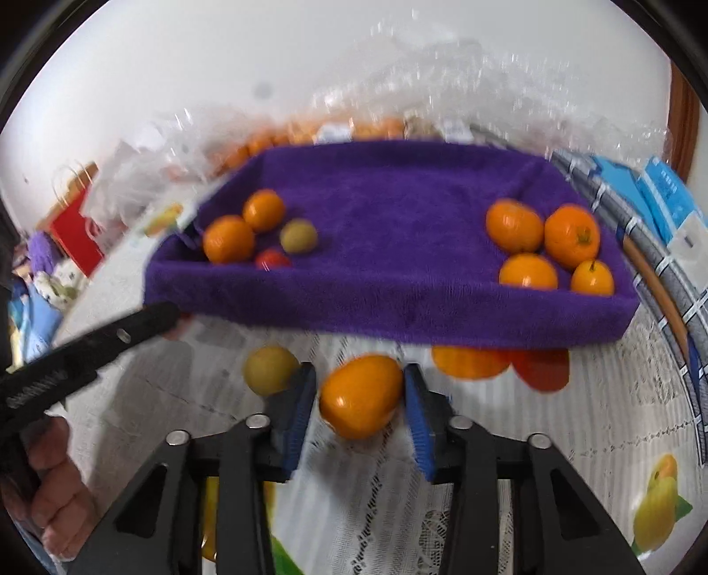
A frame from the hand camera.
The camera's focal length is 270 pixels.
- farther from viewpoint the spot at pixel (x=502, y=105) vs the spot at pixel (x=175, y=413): The spot at pixel (x=502, y=105)
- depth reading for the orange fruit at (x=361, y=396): 0.10 m
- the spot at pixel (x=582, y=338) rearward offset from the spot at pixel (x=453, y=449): 0.04 m
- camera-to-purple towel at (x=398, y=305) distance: 0.12 m
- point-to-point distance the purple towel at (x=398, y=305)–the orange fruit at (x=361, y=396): 0.05 m
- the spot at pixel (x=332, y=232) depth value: 0.20 m
